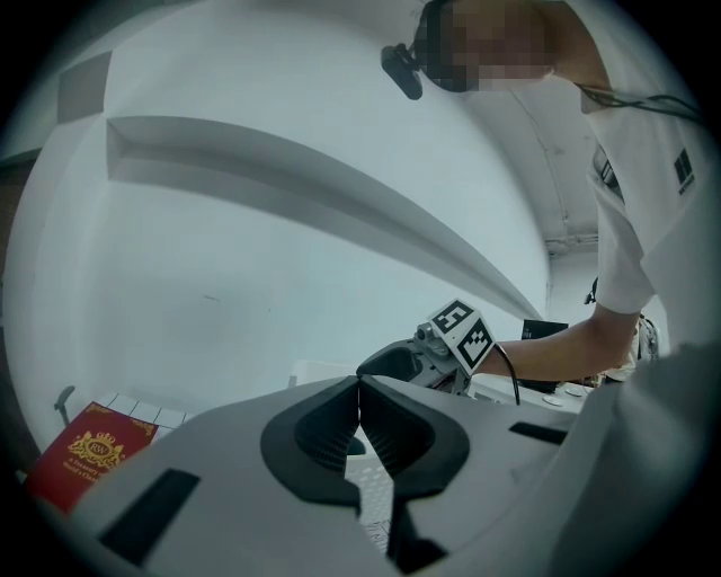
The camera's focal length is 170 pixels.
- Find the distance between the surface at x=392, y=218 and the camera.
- 67.2 cm
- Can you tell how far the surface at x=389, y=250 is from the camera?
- 68.9 cm
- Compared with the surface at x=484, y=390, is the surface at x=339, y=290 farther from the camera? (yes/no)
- No
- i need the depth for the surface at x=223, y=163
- 38.7 cm
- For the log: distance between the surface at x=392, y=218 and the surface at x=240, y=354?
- 74.1 cm
